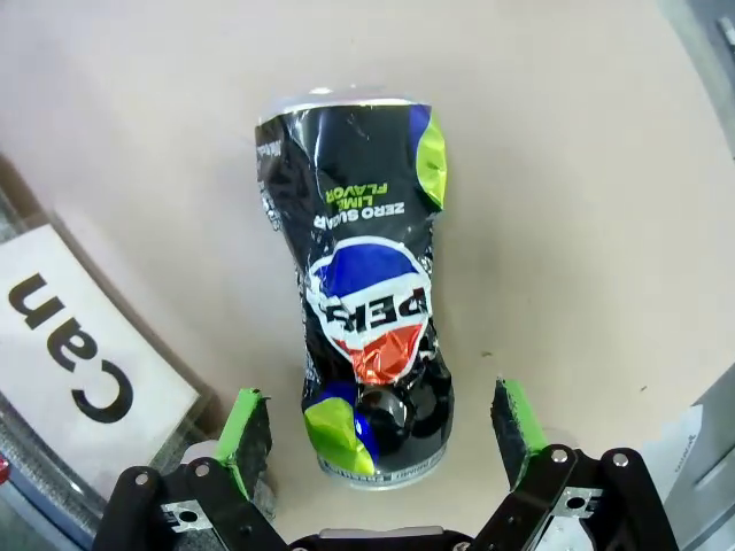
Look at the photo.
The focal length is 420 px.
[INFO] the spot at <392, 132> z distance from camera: 11 cm
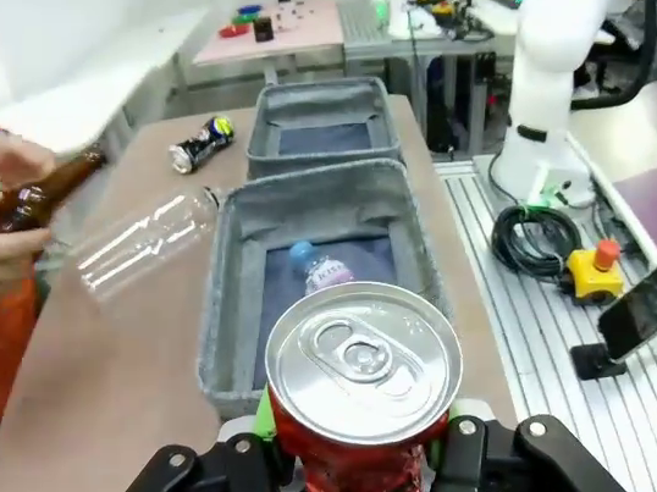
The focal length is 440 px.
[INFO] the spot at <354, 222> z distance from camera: 57 cm
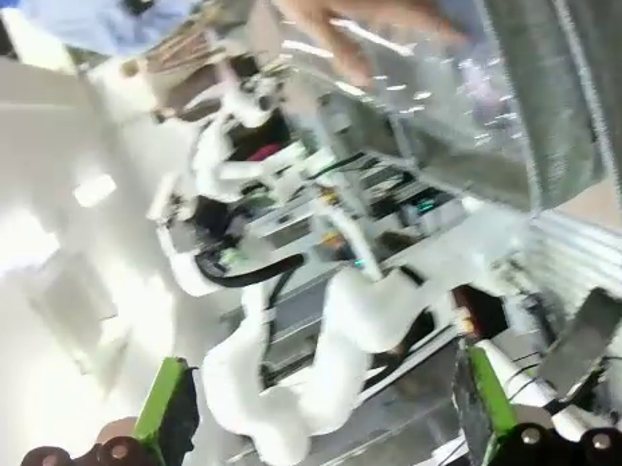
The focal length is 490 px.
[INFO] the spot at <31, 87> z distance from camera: 350 cm
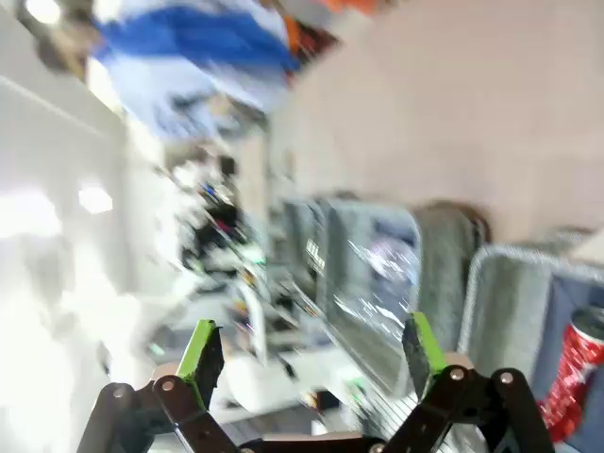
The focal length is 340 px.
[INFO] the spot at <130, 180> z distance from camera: 479 cm
